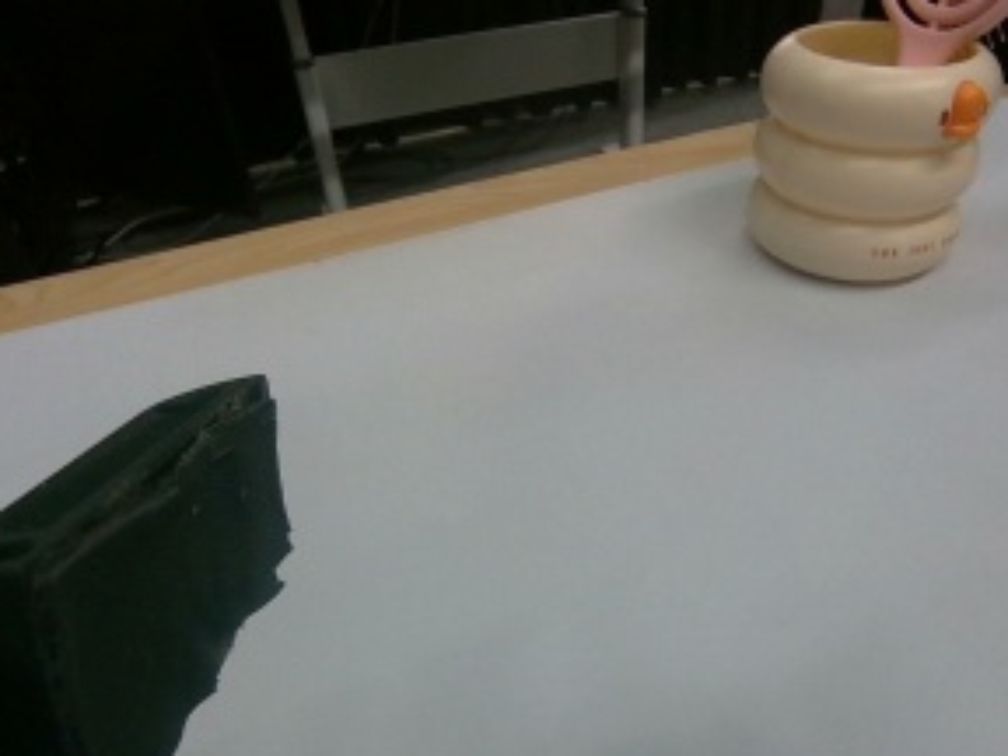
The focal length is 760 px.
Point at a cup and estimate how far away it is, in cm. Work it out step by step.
Location: (866, 138)
Endpoints: (760, 128), (975, 178)
Apparent size = sqrt((975 - 760)**2 + (178 - 128)**2) = 221 px
Actual size ~ 9.7 cm
Depth = focal length * actual size / apparent size = 760 * 9.7 / 221 = 33.4 cm
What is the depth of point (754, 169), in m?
0.474
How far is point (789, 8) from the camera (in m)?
2.462
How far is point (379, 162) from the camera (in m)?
2.068
